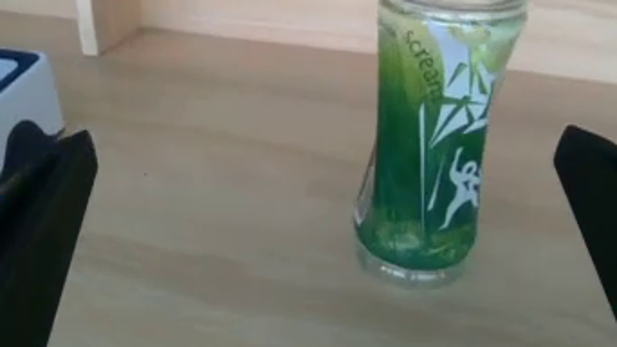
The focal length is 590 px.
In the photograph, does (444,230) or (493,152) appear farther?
(493,152)

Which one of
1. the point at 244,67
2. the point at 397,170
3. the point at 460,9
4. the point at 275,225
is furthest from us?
the point at 244,67

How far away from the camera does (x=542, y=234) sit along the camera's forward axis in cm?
38.4

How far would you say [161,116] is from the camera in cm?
48.9

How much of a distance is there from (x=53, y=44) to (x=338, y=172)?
385 mm

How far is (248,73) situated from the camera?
1.858 ft

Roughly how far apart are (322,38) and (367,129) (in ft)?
0.60

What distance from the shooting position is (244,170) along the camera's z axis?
424mm

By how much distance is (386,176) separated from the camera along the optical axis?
30.3 cm

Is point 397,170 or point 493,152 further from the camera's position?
point 493,152

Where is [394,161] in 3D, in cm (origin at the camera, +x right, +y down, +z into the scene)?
(4.3, -0.5, 29.5)

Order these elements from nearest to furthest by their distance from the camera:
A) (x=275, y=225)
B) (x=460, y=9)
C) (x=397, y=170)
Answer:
(x=460, y=9) → (x=397, y=170) → (x=275, y=225)

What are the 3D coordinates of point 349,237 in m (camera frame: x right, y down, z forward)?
(0.025, 0.041, 0.367)

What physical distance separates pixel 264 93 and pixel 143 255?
0.767ft

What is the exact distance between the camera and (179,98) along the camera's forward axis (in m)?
0.52

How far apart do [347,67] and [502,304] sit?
32.3 centimetres

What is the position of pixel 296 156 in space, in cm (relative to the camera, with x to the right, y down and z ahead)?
(-0.9, -1.2, 44.4)

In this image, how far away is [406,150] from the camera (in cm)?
28.8

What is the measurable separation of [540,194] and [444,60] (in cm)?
20.4

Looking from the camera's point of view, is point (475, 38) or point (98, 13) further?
point (98, 13)

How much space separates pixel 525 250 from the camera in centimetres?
36.9

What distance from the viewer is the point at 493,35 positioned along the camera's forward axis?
249 mm

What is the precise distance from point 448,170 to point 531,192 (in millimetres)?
159
